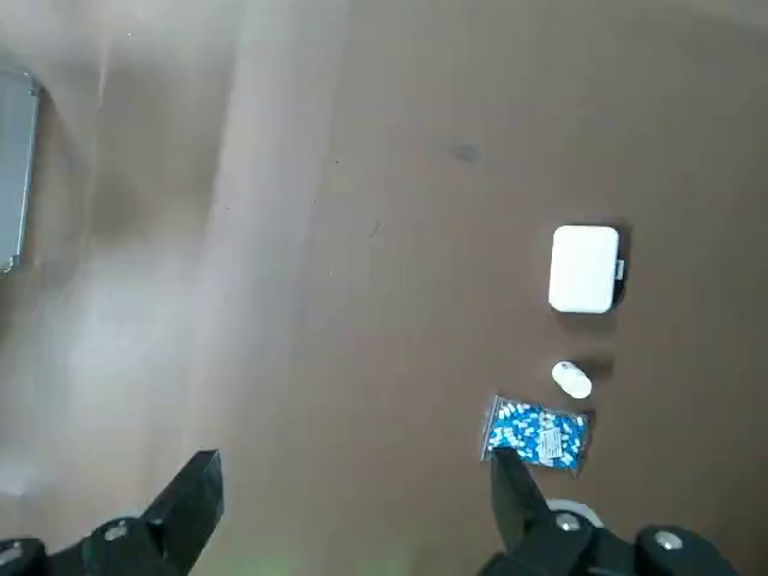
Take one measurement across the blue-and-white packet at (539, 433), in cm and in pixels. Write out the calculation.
Real size ~ 14.5 cm
Edges: (485, 427), (588, 440)
Size in pixels = sqrt((588 - 485)**2 + (440 - 427)**2) = 104 px
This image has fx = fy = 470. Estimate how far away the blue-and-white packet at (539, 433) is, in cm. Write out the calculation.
Distance = focal length * real size / size in pixels = 470 * 14.5 / 104 = 65.5 cm
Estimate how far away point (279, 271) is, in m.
0.61
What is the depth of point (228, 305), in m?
0.62
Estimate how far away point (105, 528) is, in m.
0.10
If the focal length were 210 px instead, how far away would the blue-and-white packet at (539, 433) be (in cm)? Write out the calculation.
Distance = focal length * real size / size in pixels = 210 * 14.5 / 104 = 29.3 cm
